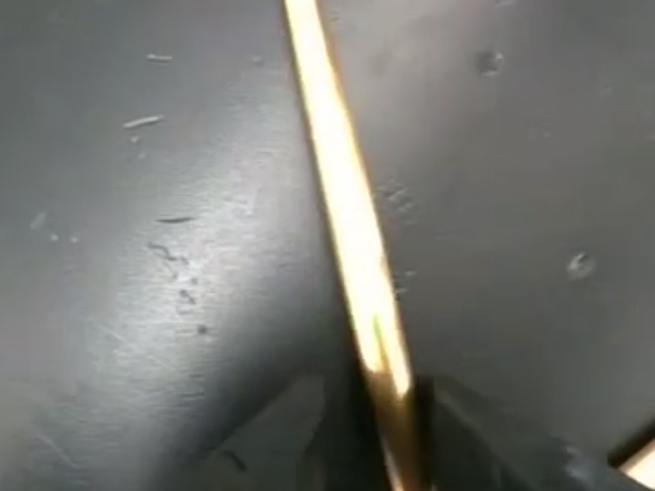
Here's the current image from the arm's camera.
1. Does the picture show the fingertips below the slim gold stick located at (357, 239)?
yes
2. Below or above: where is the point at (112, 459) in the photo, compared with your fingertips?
below
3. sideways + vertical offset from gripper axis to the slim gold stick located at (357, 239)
left by 0.4 cm, up by 2.9 cm
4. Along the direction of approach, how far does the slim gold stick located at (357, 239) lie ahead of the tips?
0.7 cm
